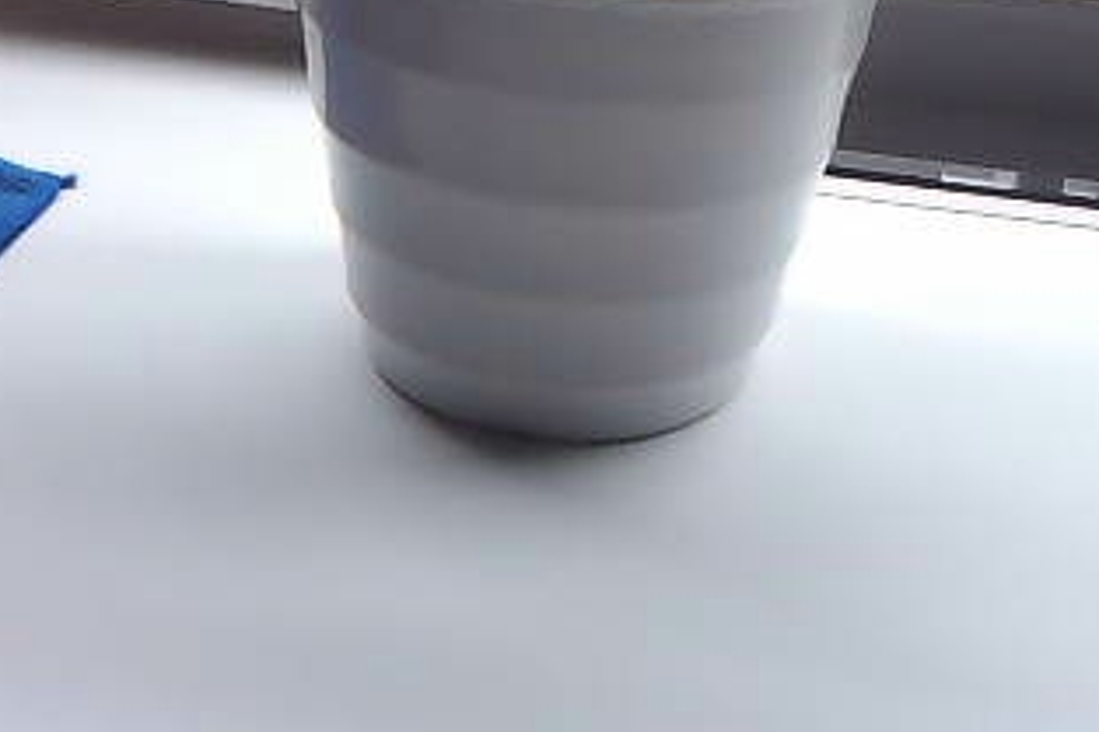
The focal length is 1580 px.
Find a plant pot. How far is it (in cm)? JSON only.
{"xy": [575, 166], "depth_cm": 36.6}
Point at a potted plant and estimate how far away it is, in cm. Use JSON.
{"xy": [589, 19], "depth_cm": 34.5}
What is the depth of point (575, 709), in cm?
32.7
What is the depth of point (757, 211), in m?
0.395
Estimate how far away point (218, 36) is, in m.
0.659
